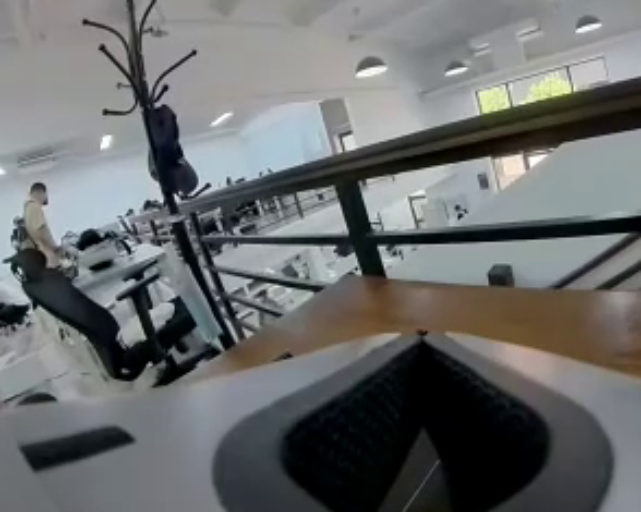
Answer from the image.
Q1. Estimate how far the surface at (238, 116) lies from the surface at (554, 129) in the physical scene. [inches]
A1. approximately 262.6 inches

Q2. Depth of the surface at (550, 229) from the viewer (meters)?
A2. approximately 0.516 meters

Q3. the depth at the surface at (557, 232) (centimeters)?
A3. approximately 50.5 centimeters

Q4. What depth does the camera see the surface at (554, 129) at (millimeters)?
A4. approximately 410 millimeters

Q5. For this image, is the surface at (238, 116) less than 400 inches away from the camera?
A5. yes

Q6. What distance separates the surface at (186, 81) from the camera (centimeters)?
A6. approximately 514.5 centimeters

